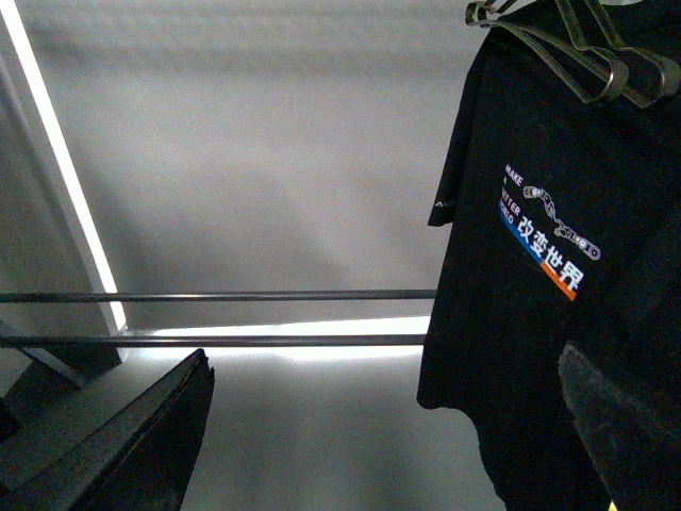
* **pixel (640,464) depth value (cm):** 7.2
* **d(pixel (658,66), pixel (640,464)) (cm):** 33.2
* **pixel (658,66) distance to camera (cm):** 29.7
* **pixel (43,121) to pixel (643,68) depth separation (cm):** 95.6
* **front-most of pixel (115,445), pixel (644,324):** pixel (115,445)
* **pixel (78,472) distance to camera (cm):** 6.3
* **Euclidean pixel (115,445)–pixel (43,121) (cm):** 154.3
